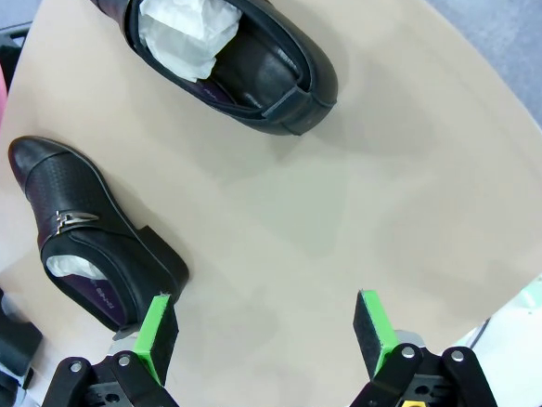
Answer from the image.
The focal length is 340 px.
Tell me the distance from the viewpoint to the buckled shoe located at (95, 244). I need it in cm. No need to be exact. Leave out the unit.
27
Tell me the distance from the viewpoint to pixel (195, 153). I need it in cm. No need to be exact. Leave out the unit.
29
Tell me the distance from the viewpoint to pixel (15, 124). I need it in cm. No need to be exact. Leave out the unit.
34
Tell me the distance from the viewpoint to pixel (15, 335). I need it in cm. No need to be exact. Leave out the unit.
46
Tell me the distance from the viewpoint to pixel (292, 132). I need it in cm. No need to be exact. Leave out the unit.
19
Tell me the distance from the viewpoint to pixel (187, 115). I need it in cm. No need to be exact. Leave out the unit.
28
